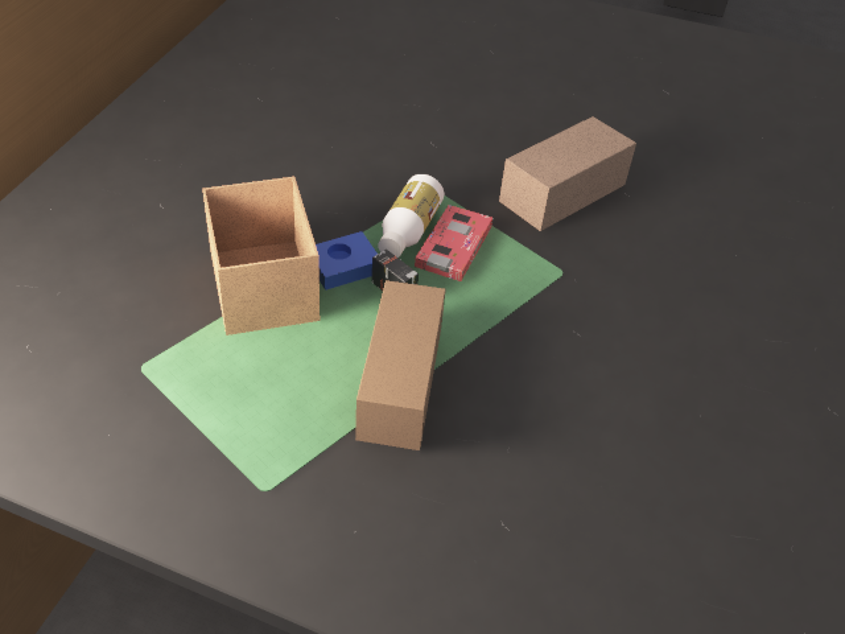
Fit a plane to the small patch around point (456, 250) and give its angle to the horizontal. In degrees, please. 0
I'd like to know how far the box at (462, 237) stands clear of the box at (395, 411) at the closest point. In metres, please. 0.08
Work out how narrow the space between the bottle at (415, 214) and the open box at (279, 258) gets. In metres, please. 0.09
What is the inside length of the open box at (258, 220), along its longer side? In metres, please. 0.13
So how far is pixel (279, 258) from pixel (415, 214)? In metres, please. 0.17
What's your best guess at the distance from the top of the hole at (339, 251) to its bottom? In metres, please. 0.01
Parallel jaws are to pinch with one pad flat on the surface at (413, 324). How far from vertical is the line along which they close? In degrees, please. 0
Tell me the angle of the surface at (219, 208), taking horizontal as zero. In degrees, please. 90
